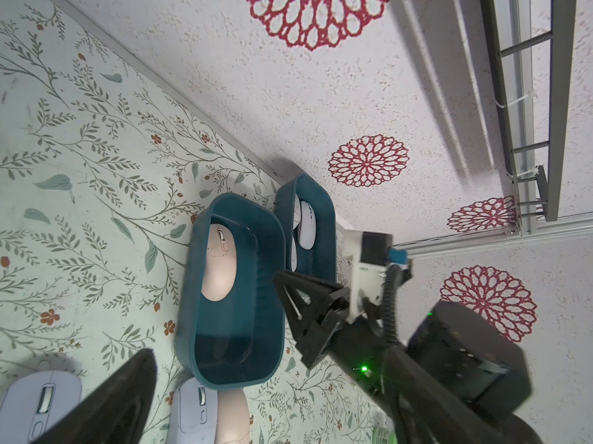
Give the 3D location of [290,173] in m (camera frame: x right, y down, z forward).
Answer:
(-0.019, -0.113, 0.617)

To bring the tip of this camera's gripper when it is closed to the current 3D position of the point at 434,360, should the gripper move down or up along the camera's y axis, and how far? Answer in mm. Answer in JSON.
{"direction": "down", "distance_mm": 50}

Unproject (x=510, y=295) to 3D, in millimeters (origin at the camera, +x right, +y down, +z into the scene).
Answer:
(576, 186, 736)

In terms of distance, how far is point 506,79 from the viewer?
37.2 cm

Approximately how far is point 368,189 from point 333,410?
48.6 centimetres

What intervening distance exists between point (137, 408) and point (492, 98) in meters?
0.575

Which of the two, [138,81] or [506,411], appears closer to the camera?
[506,411]

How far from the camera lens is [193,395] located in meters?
0.304

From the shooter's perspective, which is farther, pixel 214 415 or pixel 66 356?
pixel 214 415

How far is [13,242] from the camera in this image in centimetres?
21.3

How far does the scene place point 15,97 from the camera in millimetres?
232

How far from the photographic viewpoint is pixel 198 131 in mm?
427

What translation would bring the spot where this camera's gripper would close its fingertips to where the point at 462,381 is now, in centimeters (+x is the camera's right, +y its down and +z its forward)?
(12.5, 5.5, 9.2)

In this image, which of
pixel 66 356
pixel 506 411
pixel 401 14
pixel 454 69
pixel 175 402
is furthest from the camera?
pixel 454 69

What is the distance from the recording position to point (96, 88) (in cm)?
30.2

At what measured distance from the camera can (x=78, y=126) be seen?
0.911 feet

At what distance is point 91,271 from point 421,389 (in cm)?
32.7

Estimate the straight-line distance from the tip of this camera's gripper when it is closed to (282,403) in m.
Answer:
0.432

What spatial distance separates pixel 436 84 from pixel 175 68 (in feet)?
1.409

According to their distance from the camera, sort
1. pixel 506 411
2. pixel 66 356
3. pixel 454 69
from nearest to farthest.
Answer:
1. pixel 506 411
2. pixel 66 356
3. pixel 454 69

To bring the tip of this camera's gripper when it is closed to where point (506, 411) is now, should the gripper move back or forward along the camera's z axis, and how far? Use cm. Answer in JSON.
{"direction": "forward", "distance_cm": 8.1}

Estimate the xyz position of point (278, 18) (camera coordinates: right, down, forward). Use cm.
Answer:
(-2.6, -26.6, 34.2)

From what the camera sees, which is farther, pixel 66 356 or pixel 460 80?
pixel 460 80

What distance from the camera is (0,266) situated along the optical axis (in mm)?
203

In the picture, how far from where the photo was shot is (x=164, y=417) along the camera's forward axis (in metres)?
0.291

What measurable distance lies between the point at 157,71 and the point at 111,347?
400mm
